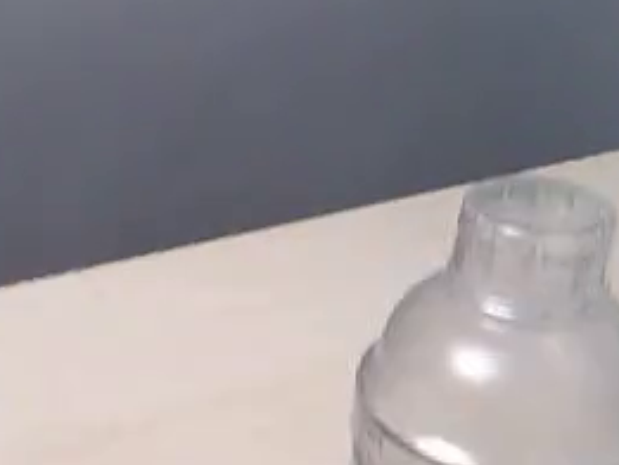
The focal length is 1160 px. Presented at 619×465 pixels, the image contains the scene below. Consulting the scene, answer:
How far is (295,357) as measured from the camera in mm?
641

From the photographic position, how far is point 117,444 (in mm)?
561

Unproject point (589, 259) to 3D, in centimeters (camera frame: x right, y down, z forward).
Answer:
(7.2, 0.7, 31.8)

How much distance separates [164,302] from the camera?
0.689 meters

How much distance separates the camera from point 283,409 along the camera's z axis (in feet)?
1.955

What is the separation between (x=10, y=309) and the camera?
0.669m

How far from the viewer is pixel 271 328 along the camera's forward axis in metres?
0.668

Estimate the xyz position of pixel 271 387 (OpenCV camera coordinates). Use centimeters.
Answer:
(-2.0, 8.2, 61.3)

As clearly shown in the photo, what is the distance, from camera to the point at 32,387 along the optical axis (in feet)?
1.966

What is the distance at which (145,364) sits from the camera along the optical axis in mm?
627

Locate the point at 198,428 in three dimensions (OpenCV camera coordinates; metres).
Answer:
(-0.055, 0.098, 0.577)

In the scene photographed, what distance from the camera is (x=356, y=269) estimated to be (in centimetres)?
74.0
